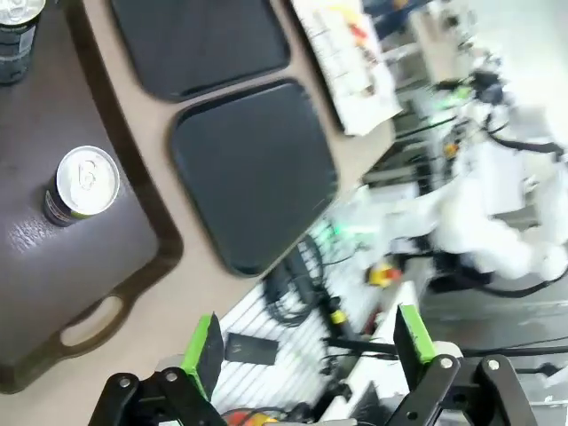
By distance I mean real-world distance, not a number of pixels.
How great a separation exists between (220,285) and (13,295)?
0.898 feet

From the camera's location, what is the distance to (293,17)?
602 millimetres

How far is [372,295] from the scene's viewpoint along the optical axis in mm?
1111

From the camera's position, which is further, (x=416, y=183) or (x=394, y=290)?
(x=416, y=183)

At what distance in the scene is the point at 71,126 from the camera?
0.29m

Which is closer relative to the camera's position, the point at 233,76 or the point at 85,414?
the point at 85,414

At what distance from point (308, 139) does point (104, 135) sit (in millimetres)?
387

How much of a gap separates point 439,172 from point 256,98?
2236mm

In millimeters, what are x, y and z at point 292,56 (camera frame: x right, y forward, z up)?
(17, 590, 322)

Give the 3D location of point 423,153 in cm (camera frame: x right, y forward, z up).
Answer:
(113.2, 240.7, 51.4)

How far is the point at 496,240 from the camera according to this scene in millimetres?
724

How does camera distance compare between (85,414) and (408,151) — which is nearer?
(85,414)

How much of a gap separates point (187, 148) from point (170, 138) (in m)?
0.03

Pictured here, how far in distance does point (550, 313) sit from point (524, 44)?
3202 millimetres

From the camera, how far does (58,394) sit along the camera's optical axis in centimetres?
24.9

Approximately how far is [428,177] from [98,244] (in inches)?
100.27

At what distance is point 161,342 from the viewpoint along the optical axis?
361 millimetres

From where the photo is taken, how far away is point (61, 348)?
25.6 centimetres

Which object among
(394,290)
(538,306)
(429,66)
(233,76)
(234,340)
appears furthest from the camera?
(538,306)

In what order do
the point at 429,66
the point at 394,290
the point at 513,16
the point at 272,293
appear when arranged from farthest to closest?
1. the point at 513,16
2. the point at 429,66
3. the point at 394,290
4. the point at 272,293

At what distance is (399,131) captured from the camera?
2.49 metres

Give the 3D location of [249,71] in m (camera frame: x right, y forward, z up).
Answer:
(-0.057, 0.502, 0.246)

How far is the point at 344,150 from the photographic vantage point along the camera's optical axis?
0.71 m
